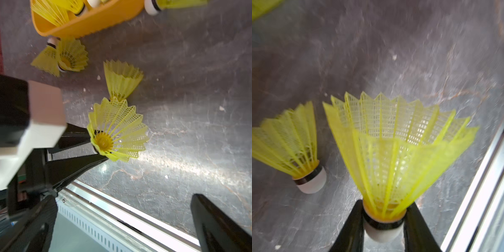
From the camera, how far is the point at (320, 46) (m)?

0.163 metres

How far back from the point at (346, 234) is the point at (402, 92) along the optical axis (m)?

0.120 metres

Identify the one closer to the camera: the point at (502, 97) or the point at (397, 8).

The point at (397, 8)

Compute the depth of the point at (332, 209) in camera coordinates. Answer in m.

0.161 metres

